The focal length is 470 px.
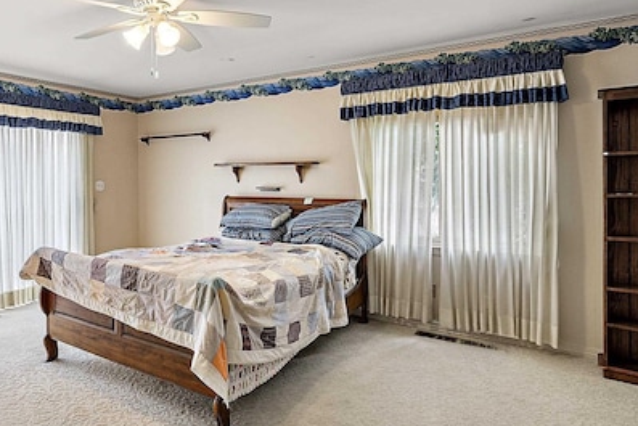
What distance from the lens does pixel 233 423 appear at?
8.96ft

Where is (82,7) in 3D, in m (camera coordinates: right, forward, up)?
(-1.57, 2.83, 1.37)

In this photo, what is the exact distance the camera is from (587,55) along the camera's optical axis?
3.93 meters

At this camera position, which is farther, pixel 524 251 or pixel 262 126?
pixel 262 126

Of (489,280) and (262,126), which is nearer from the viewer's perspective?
(489,280)

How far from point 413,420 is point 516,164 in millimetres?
2259

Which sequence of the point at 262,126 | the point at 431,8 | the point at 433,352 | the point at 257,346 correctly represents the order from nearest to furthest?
the point at 257,346
the point at 431,8
the point at 433,352
the point at 262,126

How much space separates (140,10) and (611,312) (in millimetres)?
3862

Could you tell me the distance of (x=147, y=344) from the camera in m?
2.91

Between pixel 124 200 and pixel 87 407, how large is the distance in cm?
381

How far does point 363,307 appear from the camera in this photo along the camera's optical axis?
15.4 feet

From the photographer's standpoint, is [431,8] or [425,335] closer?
[431,8]

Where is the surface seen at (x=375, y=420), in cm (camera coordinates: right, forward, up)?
(30, 288, -120)

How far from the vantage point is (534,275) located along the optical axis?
4.12 metres

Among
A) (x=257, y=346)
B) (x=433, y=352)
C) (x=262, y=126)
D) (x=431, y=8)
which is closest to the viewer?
(x=257, y=346)

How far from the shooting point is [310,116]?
197 inches

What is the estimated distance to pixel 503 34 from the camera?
4044mm

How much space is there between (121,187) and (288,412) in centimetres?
430

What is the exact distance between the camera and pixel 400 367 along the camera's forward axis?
145 inches

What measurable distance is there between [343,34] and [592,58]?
1.89 m

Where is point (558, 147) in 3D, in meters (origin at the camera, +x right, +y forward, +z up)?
(1.84, 4.03, 0.53)

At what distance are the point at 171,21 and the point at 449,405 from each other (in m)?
2.88

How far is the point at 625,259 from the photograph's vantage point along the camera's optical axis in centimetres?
386
